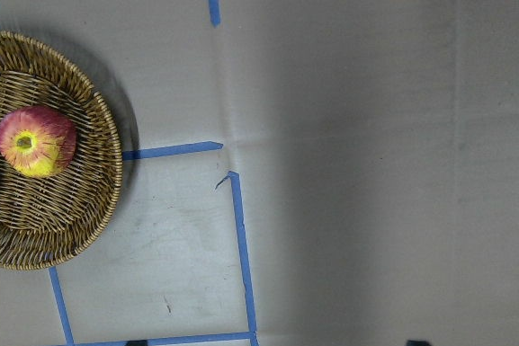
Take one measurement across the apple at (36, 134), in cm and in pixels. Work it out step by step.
Real size ≈ 6.8 cm
Opposite edges: (36, 106), (36, 176)
Apparent size = 176 − 106 = 70 px
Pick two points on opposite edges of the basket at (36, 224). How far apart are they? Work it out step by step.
Real size ≈ 24.3 cm
Opposite edges: (32, 39), (32, 269)
Apparent size = 269 − 39 = 230 px
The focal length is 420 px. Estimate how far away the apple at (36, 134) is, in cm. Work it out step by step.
Distance = focal length × real size ÷ apparent size = 420 × 6.8 ÷ 70 = 40.8 cm
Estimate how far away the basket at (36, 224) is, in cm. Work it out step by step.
Distance = focal length × real size ÷ apparent size = 420 × 24.3 ÷ 230 = 44.4 cm
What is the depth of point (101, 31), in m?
0.435
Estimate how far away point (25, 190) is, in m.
0.480
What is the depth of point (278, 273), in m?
0.491
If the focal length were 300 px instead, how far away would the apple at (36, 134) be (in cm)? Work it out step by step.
Distance = focal length × real size ÷ apparent size = 300 × 6.8 ÷ 70 = 29.1 cm
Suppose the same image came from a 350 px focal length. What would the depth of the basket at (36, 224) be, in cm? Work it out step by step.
Distance = focal length × real size ÷ apparent size = 350 × 24.3 ÷ 230 = 37.0 cm
